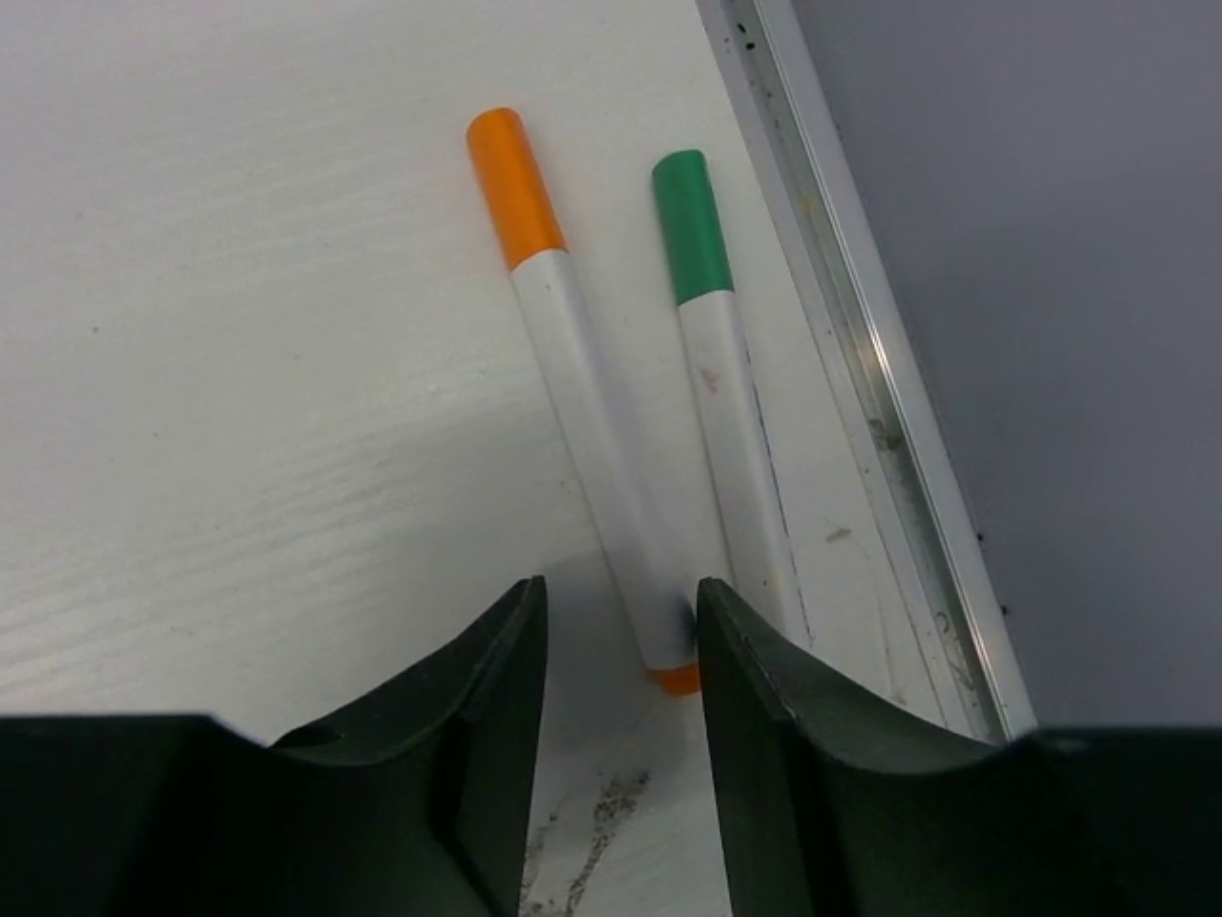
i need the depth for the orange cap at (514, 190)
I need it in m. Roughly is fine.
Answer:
around 0.15 metres
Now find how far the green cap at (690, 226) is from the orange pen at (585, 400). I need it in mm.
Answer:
around 42 millimetres
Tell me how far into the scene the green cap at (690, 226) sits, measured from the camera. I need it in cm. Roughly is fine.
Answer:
around 16 centimetres
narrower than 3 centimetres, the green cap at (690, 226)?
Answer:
yep
